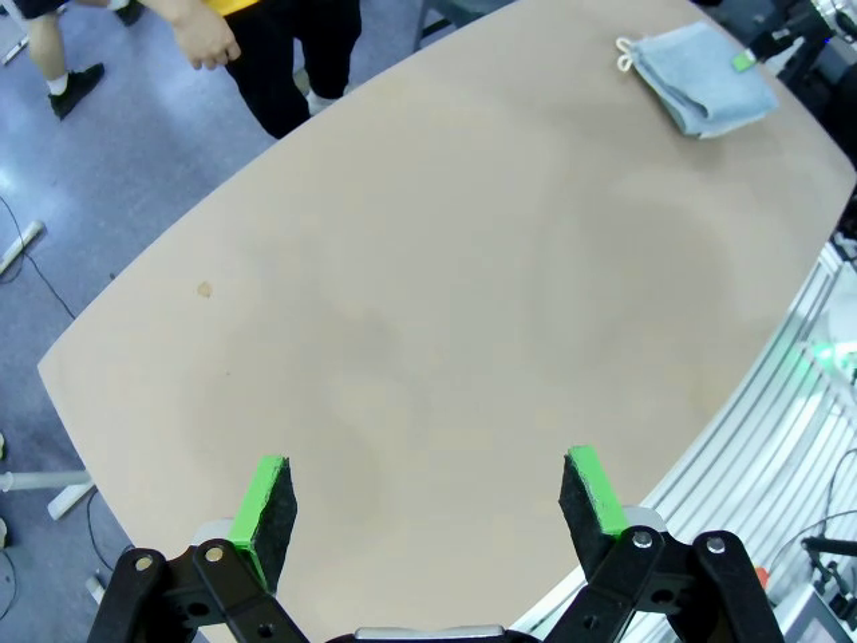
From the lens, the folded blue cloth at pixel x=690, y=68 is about 0.575 metres away.
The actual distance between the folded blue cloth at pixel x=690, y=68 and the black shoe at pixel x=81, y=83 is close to 2.290 metres.
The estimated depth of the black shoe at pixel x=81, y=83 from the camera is 1.570 metres.
